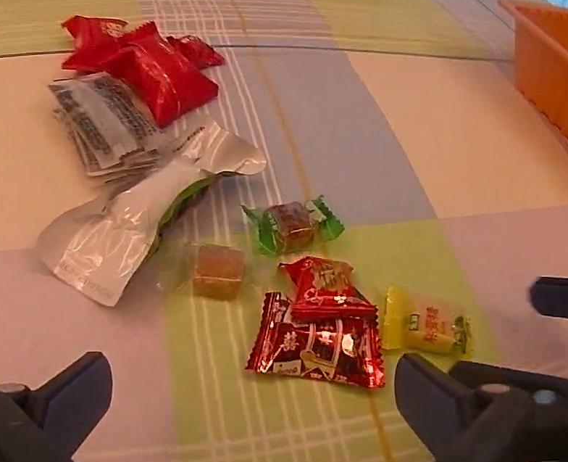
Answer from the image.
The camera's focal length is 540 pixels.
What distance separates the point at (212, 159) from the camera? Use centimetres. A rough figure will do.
Close to 25 centimetres.

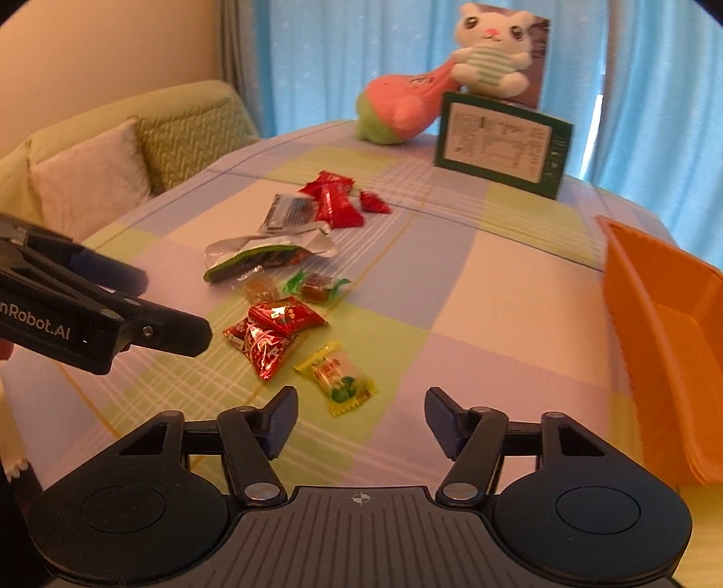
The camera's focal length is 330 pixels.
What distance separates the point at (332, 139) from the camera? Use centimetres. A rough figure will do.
Close to 58 centimetres.

